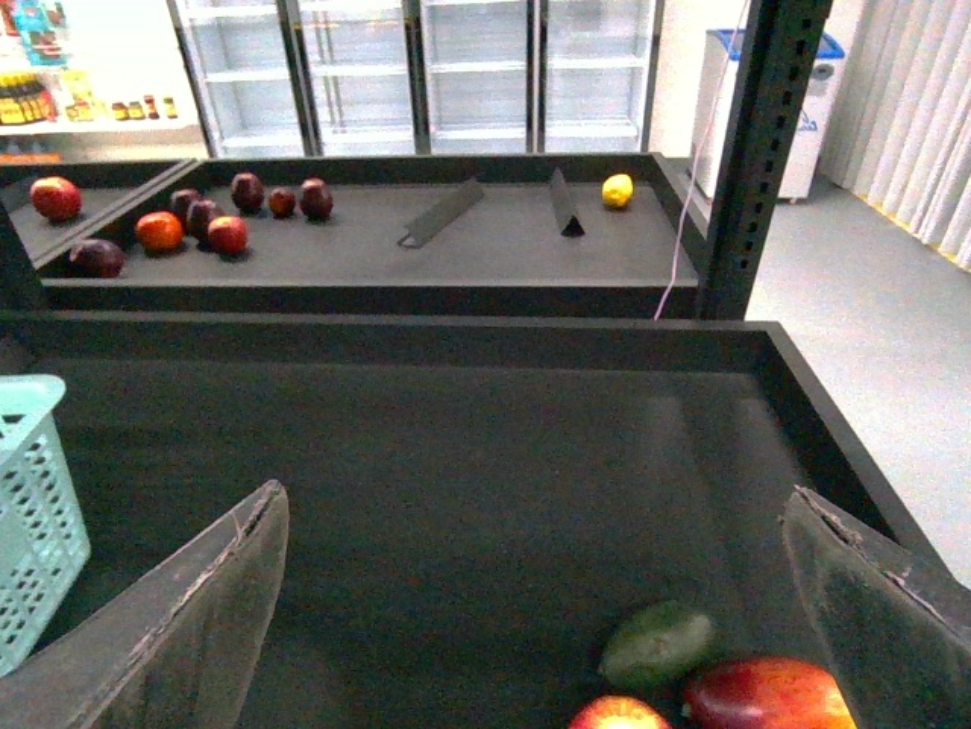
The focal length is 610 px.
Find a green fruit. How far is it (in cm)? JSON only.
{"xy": [656, 643], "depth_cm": 46.0}
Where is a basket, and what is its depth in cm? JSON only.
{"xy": [31, 518], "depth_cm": 47.3}
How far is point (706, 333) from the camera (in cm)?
80.4
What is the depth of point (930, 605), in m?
0.07
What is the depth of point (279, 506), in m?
0.10
